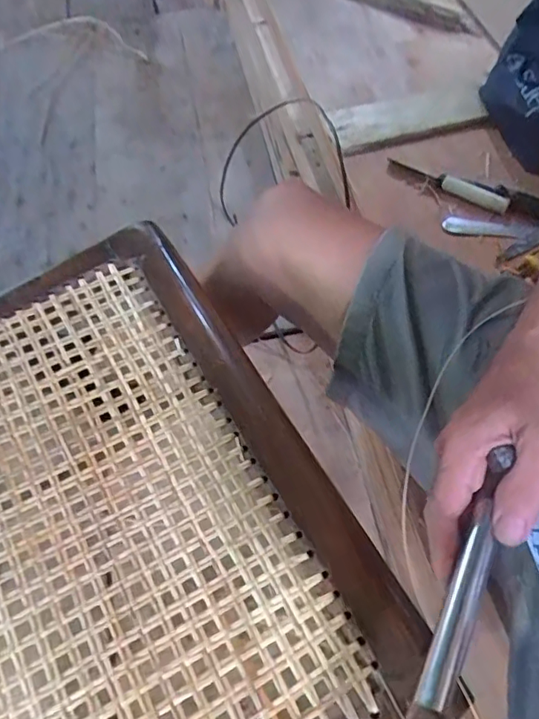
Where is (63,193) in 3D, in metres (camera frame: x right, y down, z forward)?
(-0.418, -0.339, 1.172)

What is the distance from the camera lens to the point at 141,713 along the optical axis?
13.81 inches

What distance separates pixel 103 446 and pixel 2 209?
3.031 ft

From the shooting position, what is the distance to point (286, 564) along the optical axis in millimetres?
387

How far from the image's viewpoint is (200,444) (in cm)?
43.8

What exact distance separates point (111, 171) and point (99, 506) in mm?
949

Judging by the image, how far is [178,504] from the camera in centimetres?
41.7

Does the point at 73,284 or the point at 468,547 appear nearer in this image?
the point at 468,547

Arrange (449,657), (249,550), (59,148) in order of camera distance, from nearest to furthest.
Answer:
1. (449,657)
2. (249,550)
3. (59,148)

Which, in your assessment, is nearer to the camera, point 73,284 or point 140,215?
point 73,284

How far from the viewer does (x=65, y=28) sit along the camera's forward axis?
1400 mm

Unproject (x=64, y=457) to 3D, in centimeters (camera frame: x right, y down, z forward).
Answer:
(-15.6, 7.5, 44.4)

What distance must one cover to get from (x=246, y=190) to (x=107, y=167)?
11.61 inches

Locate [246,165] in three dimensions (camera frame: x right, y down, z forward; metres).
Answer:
(-0.047, -0.405, 1.168)

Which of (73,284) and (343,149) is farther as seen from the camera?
(343,149)

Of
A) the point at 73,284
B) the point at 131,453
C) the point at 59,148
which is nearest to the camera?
the point at 131,453

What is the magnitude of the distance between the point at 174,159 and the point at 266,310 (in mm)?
710

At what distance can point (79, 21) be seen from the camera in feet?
4.608

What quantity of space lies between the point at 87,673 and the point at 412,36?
3.436 feet

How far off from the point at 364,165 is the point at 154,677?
2.200 ft

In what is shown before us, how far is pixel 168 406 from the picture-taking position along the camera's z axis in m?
0.458

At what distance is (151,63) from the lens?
1354 millimetres

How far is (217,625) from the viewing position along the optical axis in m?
0.372
